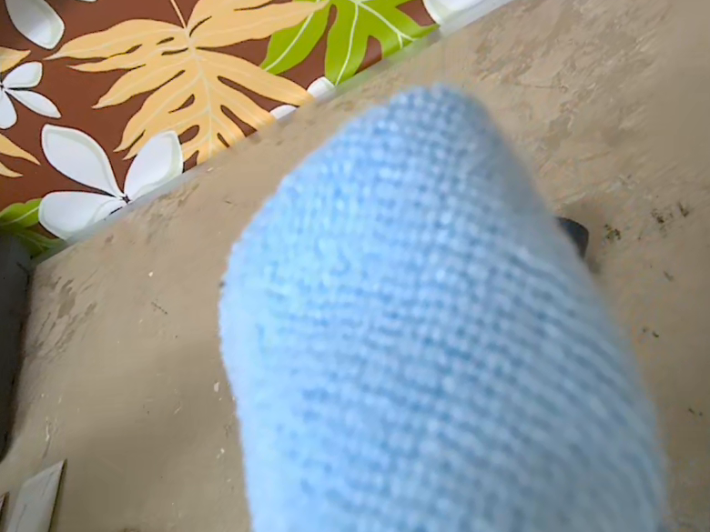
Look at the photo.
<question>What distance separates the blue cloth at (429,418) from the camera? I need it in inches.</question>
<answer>2.3 inches</answer>
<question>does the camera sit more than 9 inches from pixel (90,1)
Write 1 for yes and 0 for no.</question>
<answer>1</answer>
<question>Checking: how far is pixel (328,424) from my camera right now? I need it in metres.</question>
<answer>0.061 metres</answer>
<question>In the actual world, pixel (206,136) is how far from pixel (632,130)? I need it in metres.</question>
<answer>0.415 metres</answer>
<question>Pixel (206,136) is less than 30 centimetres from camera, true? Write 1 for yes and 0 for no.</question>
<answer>0</answer>
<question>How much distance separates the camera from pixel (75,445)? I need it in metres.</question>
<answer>0.497 metres</answer>
